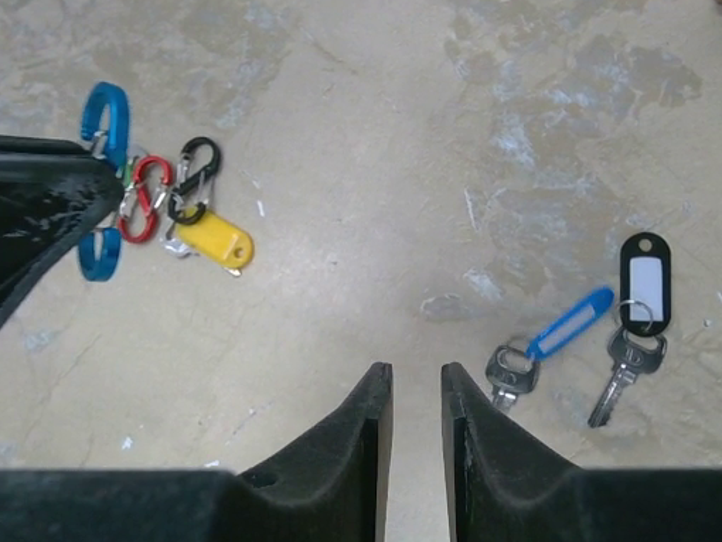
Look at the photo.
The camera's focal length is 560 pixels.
Camera's view: is leftward or rightward the way to push the yellow key @ <214, 237> so it ends up touching the blue plastic key tag @ <595, 306>?
Rightward
If a pointer moved straight across the picture from right to left, would it pass the yellow key @ <214, 237> before the blue plastic key tag @ <595, 306>?
No
